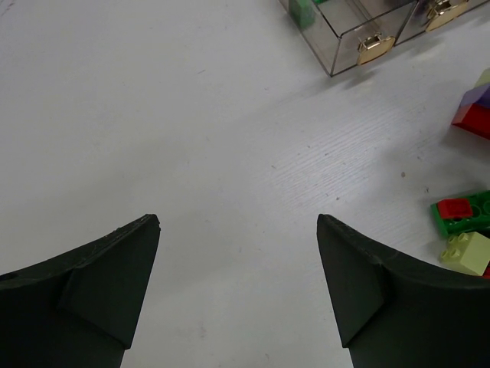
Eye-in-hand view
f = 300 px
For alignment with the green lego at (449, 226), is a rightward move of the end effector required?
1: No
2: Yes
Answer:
2
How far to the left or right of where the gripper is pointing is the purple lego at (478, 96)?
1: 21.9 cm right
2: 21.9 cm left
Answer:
1
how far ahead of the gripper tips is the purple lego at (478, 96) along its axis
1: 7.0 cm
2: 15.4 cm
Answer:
2
